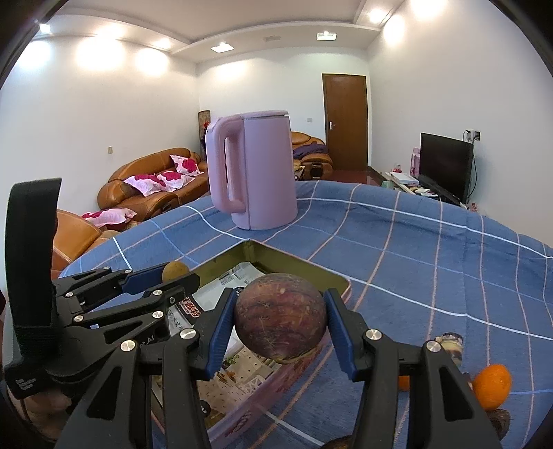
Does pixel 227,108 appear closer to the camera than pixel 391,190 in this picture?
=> no
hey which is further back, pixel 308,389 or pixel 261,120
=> pixel 261,120
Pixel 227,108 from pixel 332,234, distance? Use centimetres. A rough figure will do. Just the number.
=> 443
